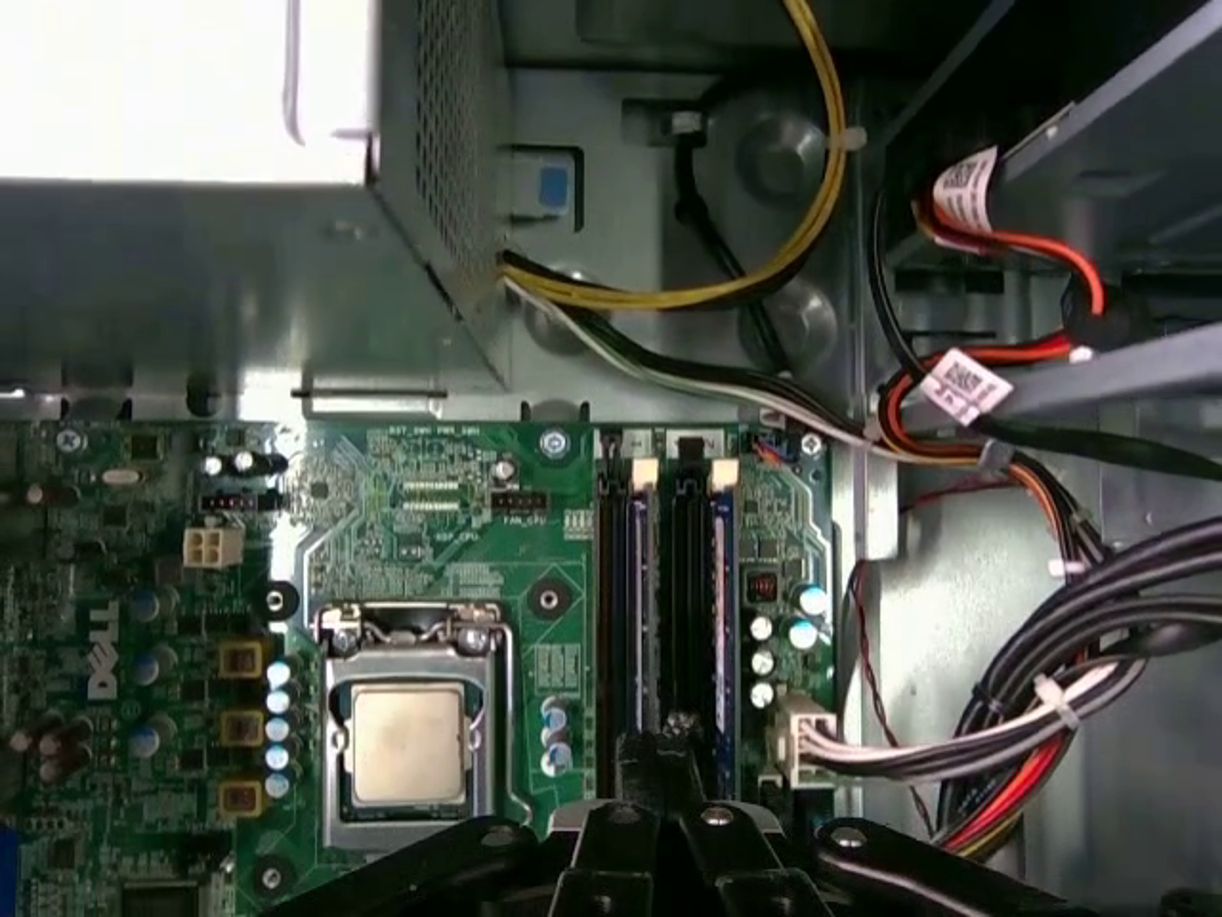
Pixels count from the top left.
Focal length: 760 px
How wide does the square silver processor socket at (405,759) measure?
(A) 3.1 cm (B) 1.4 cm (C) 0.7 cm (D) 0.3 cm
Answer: A
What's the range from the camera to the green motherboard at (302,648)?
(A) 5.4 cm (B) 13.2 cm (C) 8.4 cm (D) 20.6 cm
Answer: D
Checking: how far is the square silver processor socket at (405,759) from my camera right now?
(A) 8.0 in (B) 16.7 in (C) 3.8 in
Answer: A
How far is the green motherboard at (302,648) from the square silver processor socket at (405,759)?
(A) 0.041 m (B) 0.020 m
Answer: A
